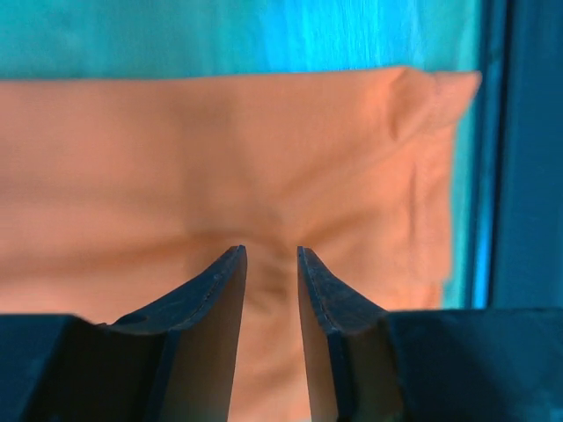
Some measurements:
more remote of the point at x=364, y=335 and the point at x=32, y=284: the point at x=32, y=284
more remote of the point at x=338, y=261 and the point at x=228, y=264: the point at x=338, y=261
more remote of the point at x=242, y=366 and the point at x=179, y=115: the point at x=242, y=366
camera depth of the point at x=476, y=63: 17.4 cm
